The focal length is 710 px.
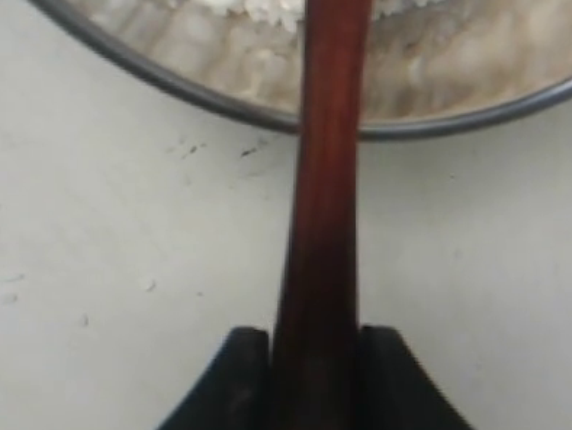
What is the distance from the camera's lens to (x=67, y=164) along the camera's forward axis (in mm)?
183

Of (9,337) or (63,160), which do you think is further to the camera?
(9,337)

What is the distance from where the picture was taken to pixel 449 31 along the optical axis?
12.9cm

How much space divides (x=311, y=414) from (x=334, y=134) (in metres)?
0.042

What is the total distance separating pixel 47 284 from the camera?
20.5 cm

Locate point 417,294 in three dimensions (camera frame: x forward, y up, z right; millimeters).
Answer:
(234, -26, 43)

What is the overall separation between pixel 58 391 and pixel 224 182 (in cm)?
9.2

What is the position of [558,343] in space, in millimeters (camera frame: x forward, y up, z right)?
(260, -47, 100)

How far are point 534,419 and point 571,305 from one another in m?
0.063

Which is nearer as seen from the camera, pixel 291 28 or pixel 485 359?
pixel 291 28

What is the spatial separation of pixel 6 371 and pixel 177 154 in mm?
91

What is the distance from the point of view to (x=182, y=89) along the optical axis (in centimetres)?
10.4

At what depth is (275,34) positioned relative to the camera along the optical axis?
12.7cm

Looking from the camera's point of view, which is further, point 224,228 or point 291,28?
point 224,228

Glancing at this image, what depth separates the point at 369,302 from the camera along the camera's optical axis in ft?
0.763

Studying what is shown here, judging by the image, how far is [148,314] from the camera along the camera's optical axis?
219 mm

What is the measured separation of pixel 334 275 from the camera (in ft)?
0.336

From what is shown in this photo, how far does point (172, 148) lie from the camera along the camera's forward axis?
0.185 meters

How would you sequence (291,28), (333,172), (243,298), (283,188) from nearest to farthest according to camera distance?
(333,172) < (291,28) < (283,188) < (243,298)

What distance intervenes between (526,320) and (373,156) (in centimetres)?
9.6

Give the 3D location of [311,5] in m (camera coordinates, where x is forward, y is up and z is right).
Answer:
(0.096, 0.029, 0.003)

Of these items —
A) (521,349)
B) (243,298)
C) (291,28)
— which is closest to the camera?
(291,28)

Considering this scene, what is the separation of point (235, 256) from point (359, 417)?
0.109m
